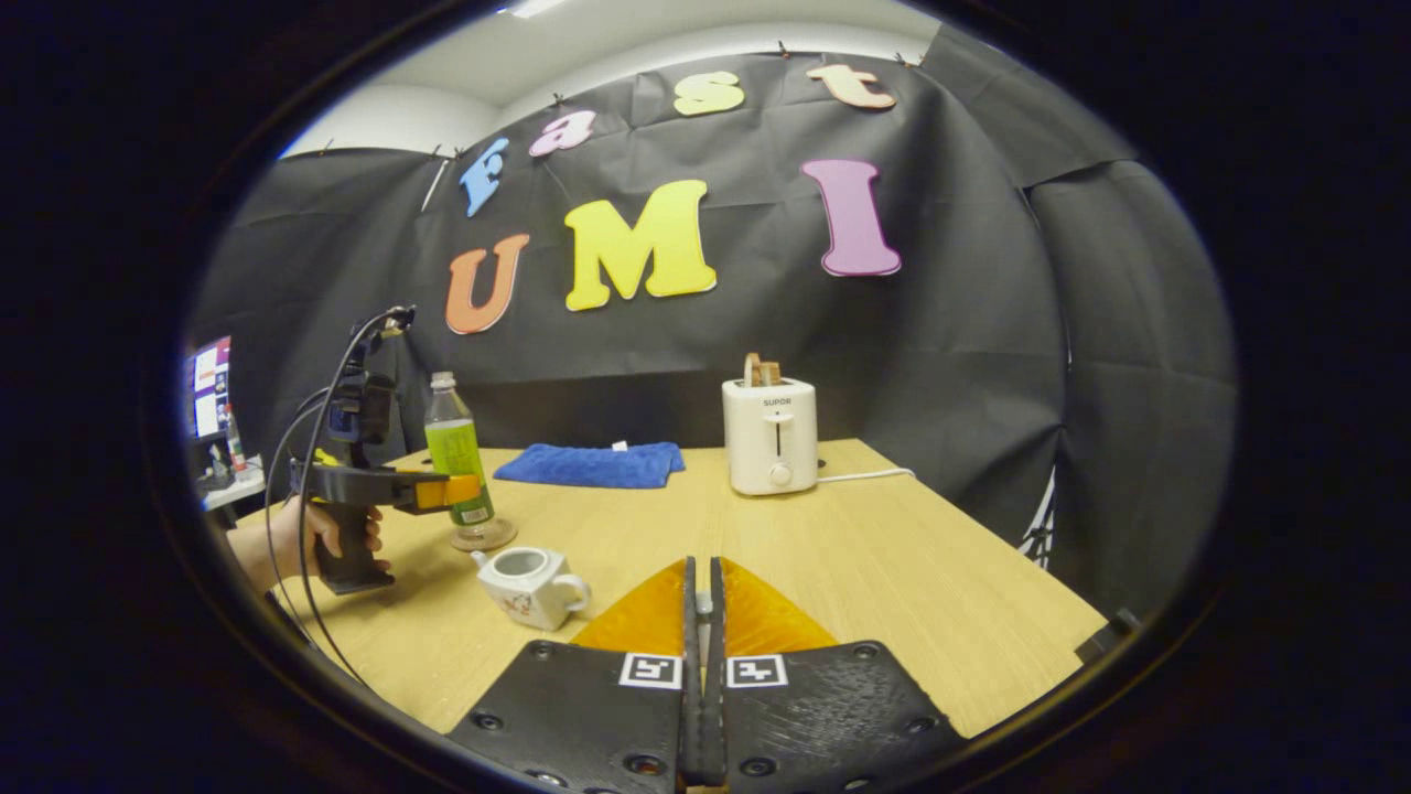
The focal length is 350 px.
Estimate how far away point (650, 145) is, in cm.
65.3
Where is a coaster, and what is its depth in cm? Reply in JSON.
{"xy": [485, 537], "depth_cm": 33.2}
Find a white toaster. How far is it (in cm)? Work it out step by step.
Pixel: (771, 435)
Opposite edges: (725, 438), (816, 434)
Apparent span = √((816 - 725)² + (438 - 434)²) = 91 px
Actual span ≈ 12.4 cm
Depth = focal length · actual span / apparent span = 350 · 12.4 / 91 = 47.7 cm
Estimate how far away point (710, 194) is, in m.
0.635
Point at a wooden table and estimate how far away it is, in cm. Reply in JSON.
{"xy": [883, 573], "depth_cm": 24.9}
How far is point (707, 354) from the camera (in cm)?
69.2
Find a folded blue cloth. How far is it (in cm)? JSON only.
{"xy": [590, 463], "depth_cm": 62.1}
